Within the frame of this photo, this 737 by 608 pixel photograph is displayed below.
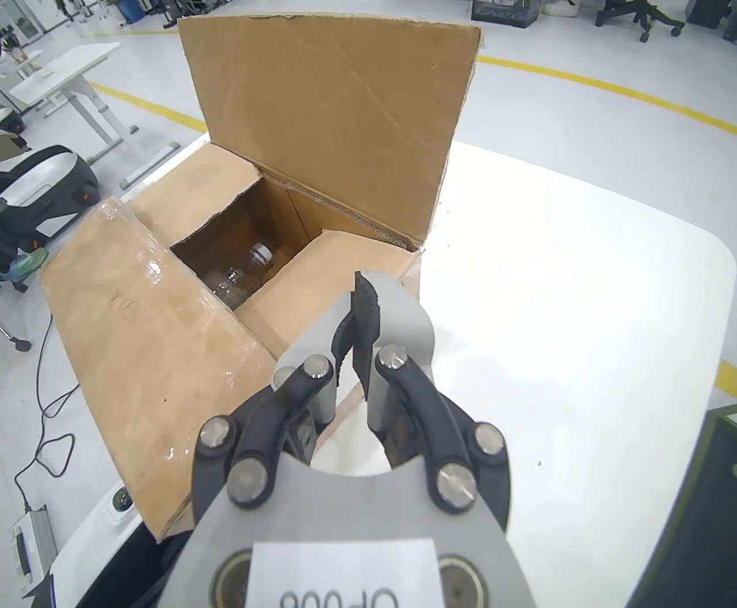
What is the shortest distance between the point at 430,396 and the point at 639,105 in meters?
2.198

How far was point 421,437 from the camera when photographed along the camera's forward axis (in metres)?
0.067

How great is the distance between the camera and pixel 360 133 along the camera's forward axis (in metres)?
0.180

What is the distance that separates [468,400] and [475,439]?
0.252m

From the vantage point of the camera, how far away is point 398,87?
0.145m

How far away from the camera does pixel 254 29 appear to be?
0.612 feet

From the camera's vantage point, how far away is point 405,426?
0.077 metres

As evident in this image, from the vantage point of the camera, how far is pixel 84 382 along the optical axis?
18.6 cm

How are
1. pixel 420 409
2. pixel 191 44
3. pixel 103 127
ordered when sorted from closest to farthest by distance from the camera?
pixel 420 409, pixel 191 44, pixel 103 127

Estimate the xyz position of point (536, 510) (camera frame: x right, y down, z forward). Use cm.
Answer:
(16.3, 19.6, 23.4)

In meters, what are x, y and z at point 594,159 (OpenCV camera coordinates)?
(1.093, -0.622, 1.189)

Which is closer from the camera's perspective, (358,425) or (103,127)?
(358,425)

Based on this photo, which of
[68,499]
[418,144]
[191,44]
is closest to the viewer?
[418,144]

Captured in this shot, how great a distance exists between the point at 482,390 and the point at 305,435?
266 mm

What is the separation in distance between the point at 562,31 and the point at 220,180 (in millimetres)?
2781

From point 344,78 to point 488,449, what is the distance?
0.200 metres

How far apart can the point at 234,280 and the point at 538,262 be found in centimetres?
39.8

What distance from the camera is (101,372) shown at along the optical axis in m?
0.189

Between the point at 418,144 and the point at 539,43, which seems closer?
the point at 418,144

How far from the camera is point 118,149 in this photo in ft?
6.525

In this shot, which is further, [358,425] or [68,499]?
[68,499]

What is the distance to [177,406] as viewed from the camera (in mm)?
168

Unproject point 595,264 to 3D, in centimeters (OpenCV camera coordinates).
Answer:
(29.8, -3.8, 33.0)
